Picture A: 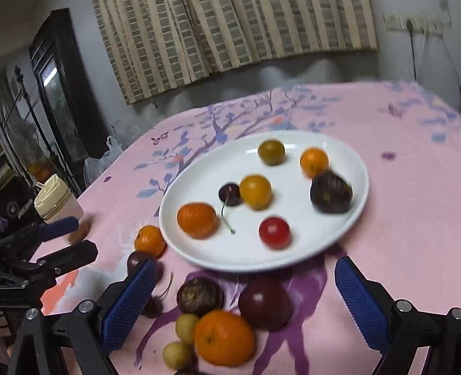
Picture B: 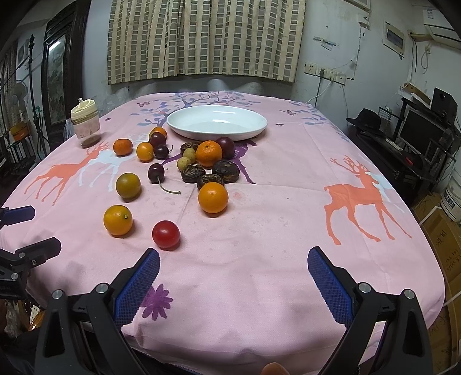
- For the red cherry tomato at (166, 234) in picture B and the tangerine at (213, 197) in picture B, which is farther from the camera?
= tangerine
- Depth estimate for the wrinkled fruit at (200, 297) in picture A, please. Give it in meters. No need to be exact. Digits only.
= 0.17
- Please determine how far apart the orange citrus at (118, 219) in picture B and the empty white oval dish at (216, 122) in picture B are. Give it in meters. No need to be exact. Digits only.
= 0.40
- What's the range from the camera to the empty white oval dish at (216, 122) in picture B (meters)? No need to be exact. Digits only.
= 0.50
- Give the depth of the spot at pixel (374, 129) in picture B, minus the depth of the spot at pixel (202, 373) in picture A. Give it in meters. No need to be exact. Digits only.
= 0.82
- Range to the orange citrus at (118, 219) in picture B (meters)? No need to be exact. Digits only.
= 0.17
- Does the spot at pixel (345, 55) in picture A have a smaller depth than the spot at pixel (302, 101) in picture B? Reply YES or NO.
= YES
